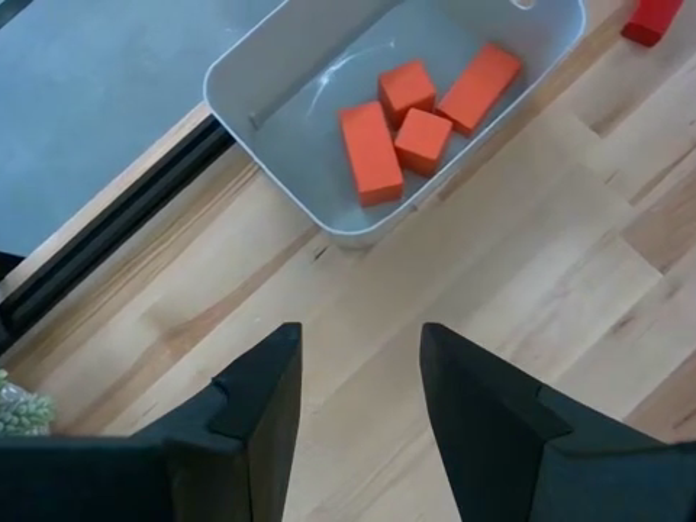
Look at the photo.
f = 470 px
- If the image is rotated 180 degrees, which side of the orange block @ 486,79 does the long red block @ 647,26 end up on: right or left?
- Left.
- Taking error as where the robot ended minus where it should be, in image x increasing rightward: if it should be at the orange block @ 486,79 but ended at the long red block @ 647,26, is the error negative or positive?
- Positive.
